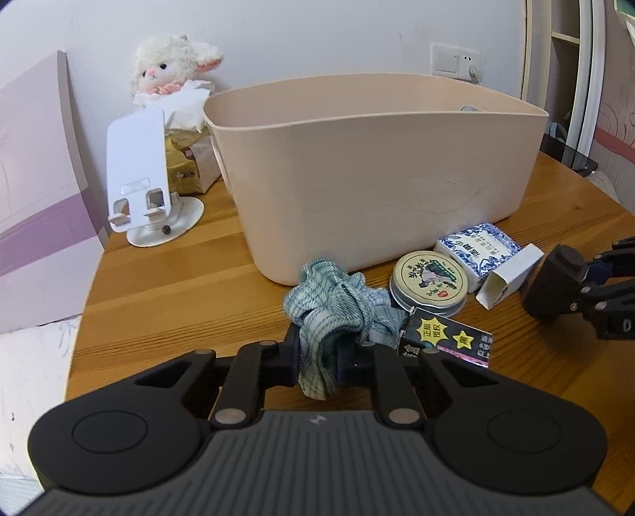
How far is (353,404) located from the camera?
143 millimetres

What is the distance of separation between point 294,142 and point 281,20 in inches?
19.55

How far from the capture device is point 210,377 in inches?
3.41

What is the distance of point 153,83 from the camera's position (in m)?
0.34

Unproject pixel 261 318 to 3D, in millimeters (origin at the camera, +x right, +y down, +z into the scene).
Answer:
(-38, 39, 192)

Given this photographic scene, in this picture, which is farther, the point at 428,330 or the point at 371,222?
the point at 371,222

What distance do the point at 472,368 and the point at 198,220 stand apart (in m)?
0.28

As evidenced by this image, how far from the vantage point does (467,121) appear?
0.472ft

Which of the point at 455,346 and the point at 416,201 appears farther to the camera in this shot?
the point at 416,201

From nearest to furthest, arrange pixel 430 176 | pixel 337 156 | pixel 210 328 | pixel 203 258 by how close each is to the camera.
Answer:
pixel 337 156 < pixel 430 176 < pixel 210 328 < pixel 203 258

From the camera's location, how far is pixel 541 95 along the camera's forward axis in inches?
26.01

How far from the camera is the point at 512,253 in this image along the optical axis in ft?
0.63

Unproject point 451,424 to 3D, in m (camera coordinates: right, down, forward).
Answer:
(0.029, 0.036, 0.054)

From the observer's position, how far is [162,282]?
0.22 m

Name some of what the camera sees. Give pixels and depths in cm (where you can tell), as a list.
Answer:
- wooden table [167,302]: 20.6 cm
- white phone stand [143,179]: 22.9 cm
- plush lamb [171,72]: 34.1 cm
- beige plastic bin [377,171]: 15.0 cm
- purple board [36,199]
- green checked scrunchie [337,306]: 13.3 cm

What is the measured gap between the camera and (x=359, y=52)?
1.649 ft

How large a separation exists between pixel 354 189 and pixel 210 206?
0.21 metres

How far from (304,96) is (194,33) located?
1.073 ft
